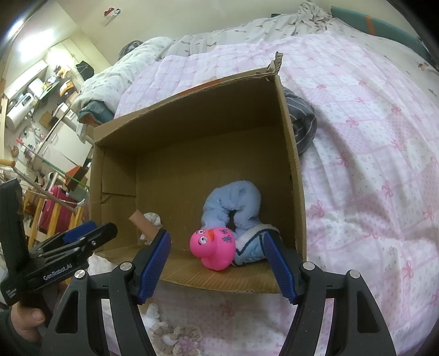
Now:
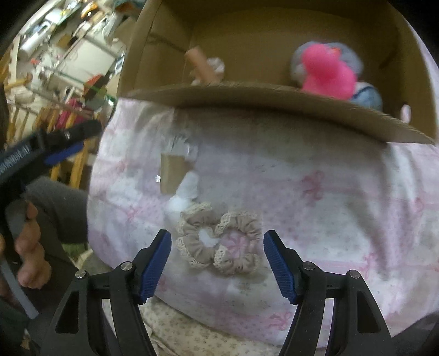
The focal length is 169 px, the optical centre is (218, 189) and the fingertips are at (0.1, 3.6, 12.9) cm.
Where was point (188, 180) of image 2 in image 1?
[150, 309]
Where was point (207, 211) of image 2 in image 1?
[164, 326]
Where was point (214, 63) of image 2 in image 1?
[153, 217]
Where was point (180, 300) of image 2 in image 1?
out of view
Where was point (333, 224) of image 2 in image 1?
[247, 328]
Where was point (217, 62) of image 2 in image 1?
[154, 216]
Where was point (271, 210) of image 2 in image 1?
[204, 323]
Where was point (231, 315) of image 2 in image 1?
out of view
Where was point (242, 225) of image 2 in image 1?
[187, 333]
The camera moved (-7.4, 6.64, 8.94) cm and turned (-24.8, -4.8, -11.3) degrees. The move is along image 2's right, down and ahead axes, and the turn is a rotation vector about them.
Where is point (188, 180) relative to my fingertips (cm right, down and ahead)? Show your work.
In image 1: (150, 309)
Lens distortion: too large to triangulate
Depth ≈ 15.3 cm
Right of the camera = (x - centre x) * depth / focal length = (188 - 218) * 15.3 / 169 = -2.7 cm
Down from the camera = (y - centre y) * depth / focal length = (180 - 189) * 15.3 / 169 = -0.8 cm
Offset = (right, down, depth) - fingertips = (-2.7, -0.8, 15.3) - (0.1, 3.6, 12.9) = (-2.8, -4.4, 2.4) cm
Between the fingers? no
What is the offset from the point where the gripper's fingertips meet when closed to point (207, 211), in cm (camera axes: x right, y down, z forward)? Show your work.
In image 1: (164, 326)
Lens distortion: too large to triangulate
Depth ≈ 14.6 cm
Right of the camera = (x - centre x) * depth / focal length = (207 - 218) * 14.6 / 169 = -1.0 cm
Down from the camera = (y - centre y) * depth / focal length = (211 - 189) * 14.6 / 169 = 1.9 cm
Offset = (right, down, depth) - fingertips = (-1.0, 1.9, 14.6) - (0.1, 3.6, 12.9) = (-1.1, -1.7, 1.7) cm
Between the fingers? no
